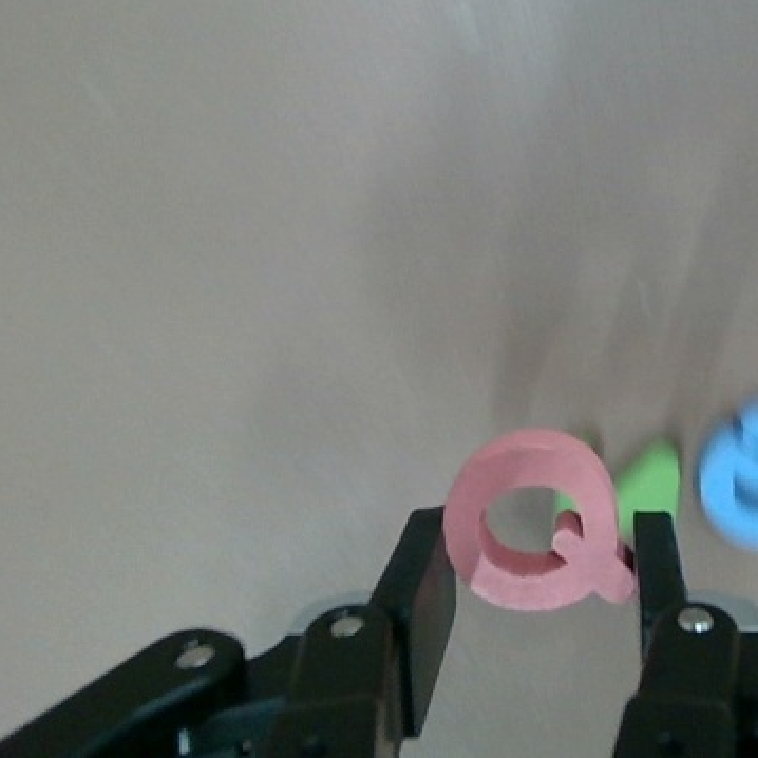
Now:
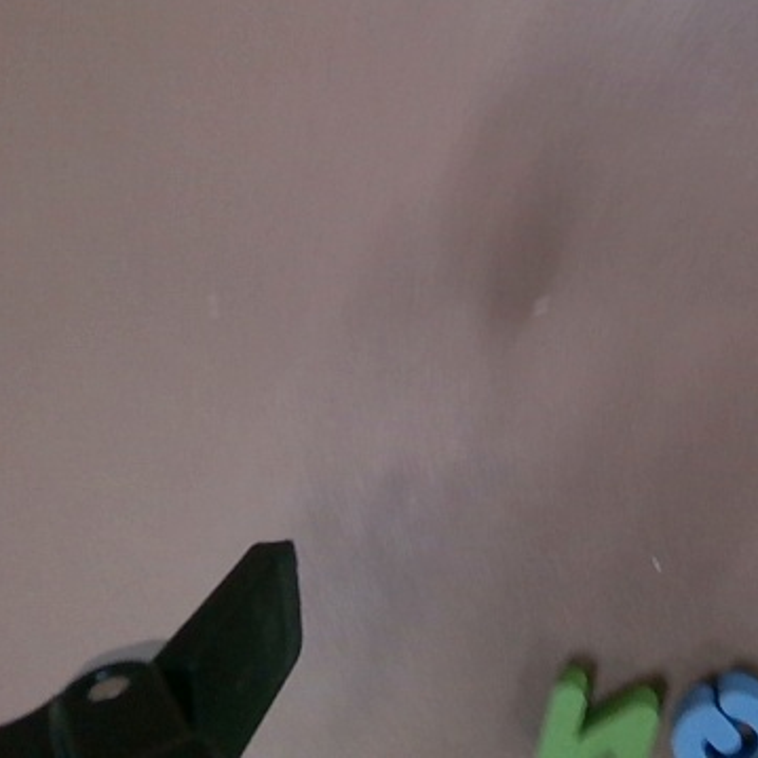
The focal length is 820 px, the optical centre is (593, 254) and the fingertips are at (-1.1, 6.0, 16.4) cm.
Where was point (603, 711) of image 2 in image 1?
[619, 482]
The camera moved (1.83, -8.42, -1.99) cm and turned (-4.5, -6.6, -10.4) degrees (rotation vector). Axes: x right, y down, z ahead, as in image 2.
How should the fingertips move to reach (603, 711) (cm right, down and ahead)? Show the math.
Match in image 1: (619, 482)
Lens distortion: small
Without the rotation = (619, 482) rotated by (4.5, 6.6, 10.4) degrees = (677, 425)
Disparity in y = 425 − 711 = -286 px
Pixels from centre = 425 − 254 = 171 px
Depth = (focal length × move down − pixels from centre × move ahead) ÷ disparity = (820 × (-8.42) − 171 × (-1.99)) ÷ (-286) = (-6904.4 − (-340.29)) ÷ (-286) = -6564.11 ÷ (-286) = 23.0 cm
Right of the camera = (x − centre x) × depth ÷ focal length = (603 − 593) × 23.0 ÷ 820 = 0.3 cm
Down from the camera = (y − centre y) × depth ÷ focal length = (711 − 254) × 23.0 ÷ 820 = 12.8 cm
Offset = (right, down, depth) − fingertips = (0.3, 12.8, 23.0) − (-1.1, 6.0, 16.4) = (1.4, 6.8, 6.6) cm
Is that point where the fingertips would close? no
